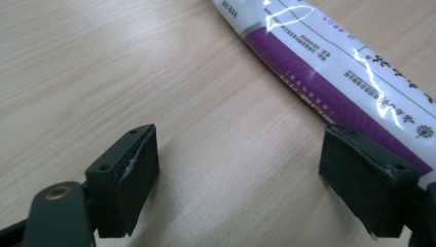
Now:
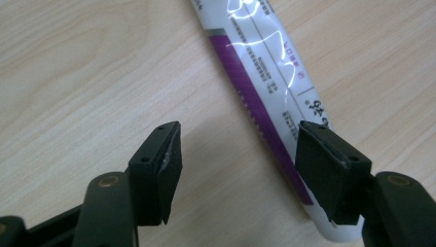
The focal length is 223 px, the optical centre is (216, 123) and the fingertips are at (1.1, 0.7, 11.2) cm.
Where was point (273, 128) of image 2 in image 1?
[340, 94]
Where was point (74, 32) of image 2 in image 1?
[119, 55]
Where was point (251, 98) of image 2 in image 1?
[302, 72]
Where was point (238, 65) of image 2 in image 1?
[280, 47]
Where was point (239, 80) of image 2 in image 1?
[284, 61]
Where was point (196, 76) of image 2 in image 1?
[237, 76]
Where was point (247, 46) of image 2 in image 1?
[284, 28]
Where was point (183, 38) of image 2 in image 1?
[222, 48]
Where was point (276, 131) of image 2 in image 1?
[343, 95]
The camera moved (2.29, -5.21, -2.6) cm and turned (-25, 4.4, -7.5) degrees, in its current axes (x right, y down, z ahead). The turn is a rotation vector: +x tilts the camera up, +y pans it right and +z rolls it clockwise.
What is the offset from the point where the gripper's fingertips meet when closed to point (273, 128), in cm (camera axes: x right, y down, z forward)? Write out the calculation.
Match in image 1: (340, 94)
Lens distortion: small
Corrected for the turn = (340, 94) rotated by (25, -4.4, 7.5) degrees = (345, 4)
Disparity in y = 4 − 128 = -124 px
Pixels from centre = 4 − 123 = -119 px
Depth = (focal length × move down − pixels from centre × move ahead) ÷ disparity = (223 × (-5.21) − (-119) × (-2.6)) ÷ (-124) = (-1161.83 − 309.4) ÷ (-124) = -1471.23 ÷ (-124) = 11.9 cm
Right of the camera = (x − centre x) × depth ÷ focal length = (273 − 216) × 11.9 ÷ 223 = 3.0 cm
Down from the camera = (y − centre y) × depth ÷ focal length = (128 − 123) × 11.9 ÷ 223 = 0.3 cm
From the fingertips = (right, down, depth) − fingertips = (3.0, 0.3, 11.9) − (1.1, 0.7, 11.2) = (1.9, -0.4, 0.7) cm
Would closing now pinch that exact spot? maybe
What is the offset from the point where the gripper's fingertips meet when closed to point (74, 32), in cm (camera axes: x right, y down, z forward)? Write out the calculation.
Match in image 1: (119, 55)
Lens distortion: small
Corrected for the turn = (119, 55) rotated by (25, -4.4, 7.5) degrees = (84, -105)
Disparity in y = -105 − 32 = -137 px
Pixels from centre = -105 − 123 = -228 px
Depth = (focal length × move down − pixels from centre × move ahead) ÷ disparity = (223 × (-5.21) − (-228) × (-2.6)) ÷ (-137) = (-1161.83 − 592.8) ÷ (-137) = -1754.63 ÷ (-137) = 12.8 cm
Right of the camera ≈ -8.3 cm
Down from the camera ≈ -5.3 cm
From the fingertips = (right, down, depth) − fingertips = (-8.3, -5.3, 12.8) − (1.1, 0.7, 11.2) = (-9.4, -6.0, 1.6) cm
Would closing now pinch that exact spot? no
